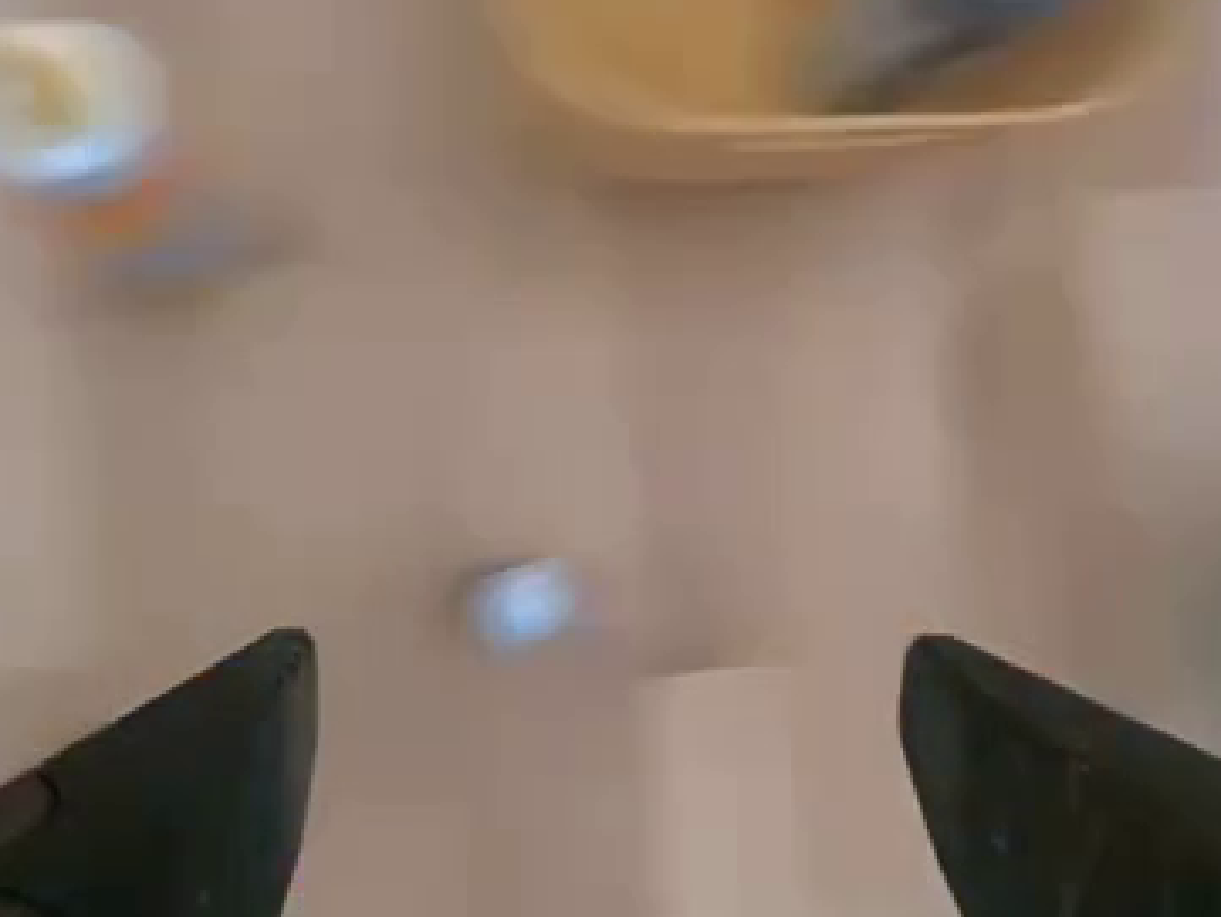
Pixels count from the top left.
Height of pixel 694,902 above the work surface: 0 mm
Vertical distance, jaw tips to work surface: 176 mm
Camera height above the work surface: 282 mm
